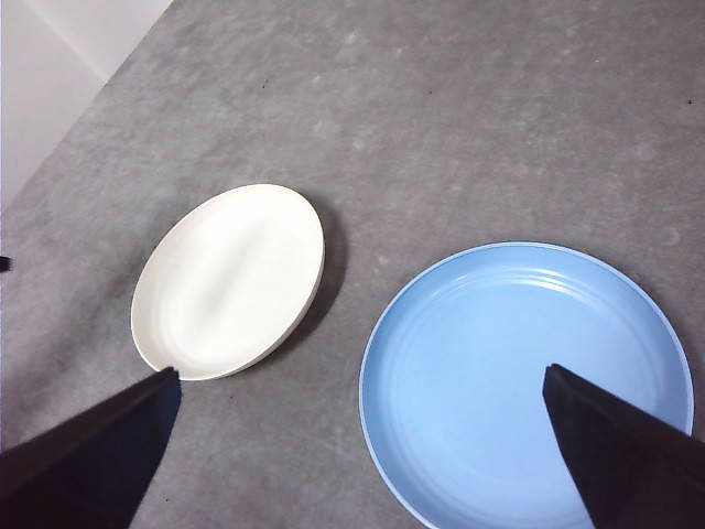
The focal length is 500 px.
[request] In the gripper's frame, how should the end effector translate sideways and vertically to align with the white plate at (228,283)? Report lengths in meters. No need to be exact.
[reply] It's 0.12 meters left and 0.11 meters down in the gripper's frame.
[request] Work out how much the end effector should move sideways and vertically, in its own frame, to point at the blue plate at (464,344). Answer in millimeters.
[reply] To center the blue plate at (464,344) on the tool axis, the gripper moves 73 millimeters right and 111 millimeters down.
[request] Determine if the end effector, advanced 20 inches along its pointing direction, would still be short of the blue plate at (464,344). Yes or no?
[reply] No
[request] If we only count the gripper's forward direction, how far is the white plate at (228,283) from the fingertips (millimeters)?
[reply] Looks like 321 millimeters.
